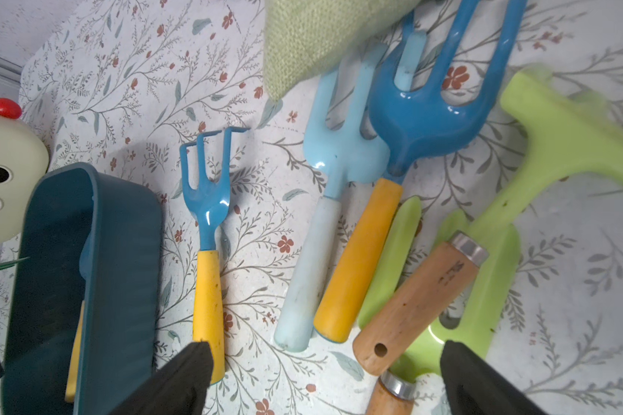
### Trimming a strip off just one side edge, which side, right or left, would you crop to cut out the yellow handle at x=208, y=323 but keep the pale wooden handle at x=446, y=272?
Left.

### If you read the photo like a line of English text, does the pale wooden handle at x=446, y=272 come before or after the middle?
After.

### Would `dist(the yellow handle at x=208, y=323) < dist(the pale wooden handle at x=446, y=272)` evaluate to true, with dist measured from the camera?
No.

